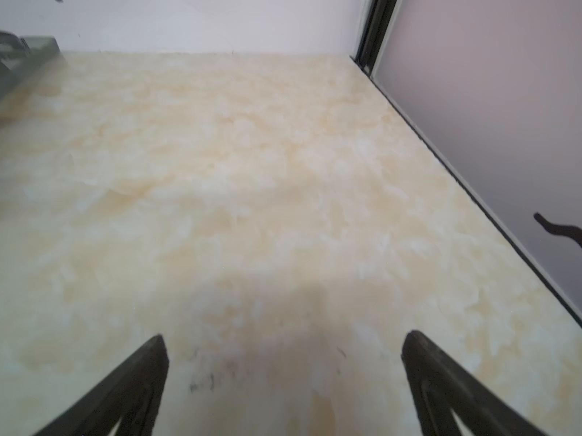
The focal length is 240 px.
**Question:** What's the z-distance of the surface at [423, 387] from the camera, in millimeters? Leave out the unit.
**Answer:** 87

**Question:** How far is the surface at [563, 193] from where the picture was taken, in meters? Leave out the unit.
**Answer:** 0.242

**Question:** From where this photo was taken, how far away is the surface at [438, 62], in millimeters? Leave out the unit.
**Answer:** 341

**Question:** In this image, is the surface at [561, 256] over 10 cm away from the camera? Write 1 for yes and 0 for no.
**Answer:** 1

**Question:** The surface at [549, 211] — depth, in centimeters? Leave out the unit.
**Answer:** 25.4

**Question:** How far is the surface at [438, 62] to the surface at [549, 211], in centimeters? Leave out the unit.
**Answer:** 22.5

